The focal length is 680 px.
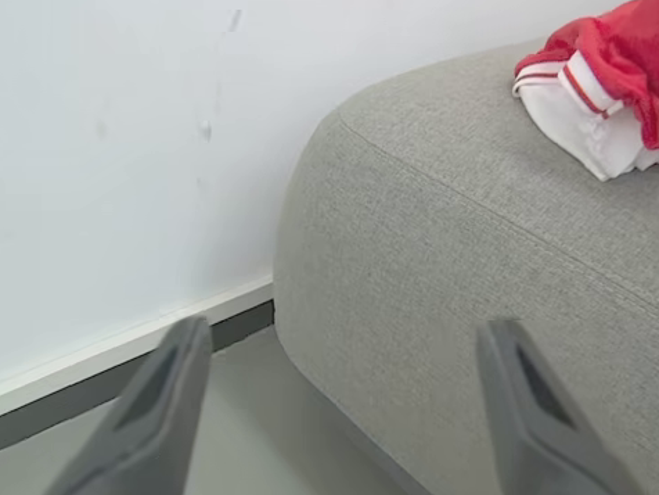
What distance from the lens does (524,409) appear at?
92mm

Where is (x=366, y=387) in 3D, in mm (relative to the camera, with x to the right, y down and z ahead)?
(29, 105, 495)

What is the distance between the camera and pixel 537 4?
0.835m

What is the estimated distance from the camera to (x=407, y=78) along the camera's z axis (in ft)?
1.747

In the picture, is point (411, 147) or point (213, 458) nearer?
point (411, 147)

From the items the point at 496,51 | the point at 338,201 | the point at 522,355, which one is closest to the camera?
the point at 522,355

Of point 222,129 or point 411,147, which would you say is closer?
point 411,147

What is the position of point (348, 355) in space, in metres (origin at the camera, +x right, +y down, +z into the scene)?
(0.016, 0.081, 0.502)

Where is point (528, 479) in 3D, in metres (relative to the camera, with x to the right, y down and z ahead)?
(0.027, 0.032, 0.089)

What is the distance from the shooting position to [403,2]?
2.270ft

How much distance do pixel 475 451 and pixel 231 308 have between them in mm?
357

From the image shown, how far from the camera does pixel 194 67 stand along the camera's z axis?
1.878ft

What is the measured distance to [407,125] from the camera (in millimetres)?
473

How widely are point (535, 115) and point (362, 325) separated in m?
0.183

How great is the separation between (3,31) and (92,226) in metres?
0.169

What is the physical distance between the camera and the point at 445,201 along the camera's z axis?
42.8cm

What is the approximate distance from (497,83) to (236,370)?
1.287ft

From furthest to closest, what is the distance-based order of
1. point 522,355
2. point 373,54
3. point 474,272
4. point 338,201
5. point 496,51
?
point 373,54
point 496,51
point 338,201
point 474,272
point 522,355

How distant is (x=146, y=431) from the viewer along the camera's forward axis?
8.6 cm

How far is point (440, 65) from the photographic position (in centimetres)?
55.0

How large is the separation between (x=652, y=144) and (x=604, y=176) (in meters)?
0.038

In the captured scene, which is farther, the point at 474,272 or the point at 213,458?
the point at 213,458

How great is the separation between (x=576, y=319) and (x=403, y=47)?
0.437m
